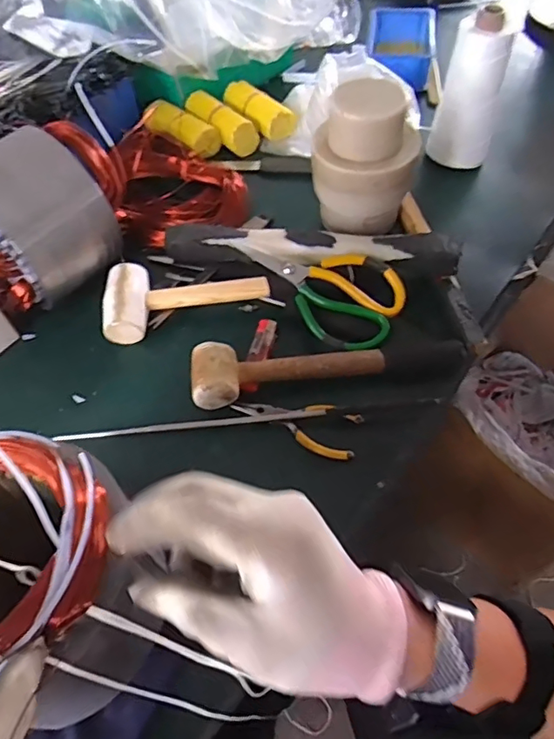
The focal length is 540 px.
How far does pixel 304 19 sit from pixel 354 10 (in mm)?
248

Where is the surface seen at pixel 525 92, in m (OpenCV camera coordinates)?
(0.435, -0.483, 0.952)

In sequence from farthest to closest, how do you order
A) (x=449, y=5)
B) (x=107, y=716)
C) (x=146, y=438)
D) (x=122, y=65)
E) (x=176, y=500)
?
(x=449, y=5), (x=122, y=65), (x=146, y=438), (x=107, y=716), (x=176, y=500)

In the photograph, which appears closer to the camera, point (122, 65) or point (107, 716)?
point (107, 716)

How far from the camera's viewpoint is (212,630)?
241mm

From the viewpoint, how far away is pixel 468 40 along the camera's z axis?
604mm

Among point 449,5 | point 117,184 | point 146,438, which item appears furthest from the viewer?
point 449,5

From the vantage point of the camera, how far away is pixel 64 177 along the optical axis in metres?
0.524

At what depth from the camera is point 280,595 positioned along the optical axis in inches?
9.25

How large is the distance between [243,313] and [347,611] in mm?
393

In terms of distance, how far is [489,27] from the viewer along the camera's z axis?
0.586 meters

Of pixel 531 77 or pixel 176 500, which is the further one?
pixel 531 77

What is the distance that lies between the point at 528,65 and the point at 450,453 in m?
0.677

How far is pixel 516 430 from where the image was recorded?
1087mm

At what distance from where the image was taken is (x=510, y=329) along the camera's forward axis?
46.84 inches

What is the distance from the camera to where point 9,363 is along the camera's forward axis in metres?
0.585

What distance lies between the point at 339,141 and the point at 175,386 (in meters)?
0.301

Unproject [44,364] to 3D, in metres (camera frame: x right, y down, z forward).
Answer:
(-0.248, -0.005, 0.582)

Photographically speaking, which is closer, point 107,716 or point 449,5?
point 107,716

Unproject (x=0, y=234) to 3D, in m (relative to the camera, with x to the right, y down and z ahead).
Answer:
(-0.257, -0.125, 0.507)

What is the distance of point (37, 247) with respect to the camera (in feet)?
1.712

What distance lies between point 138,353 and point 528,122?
0.850 meters

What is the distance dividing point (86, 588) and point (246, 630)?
0.323 feet
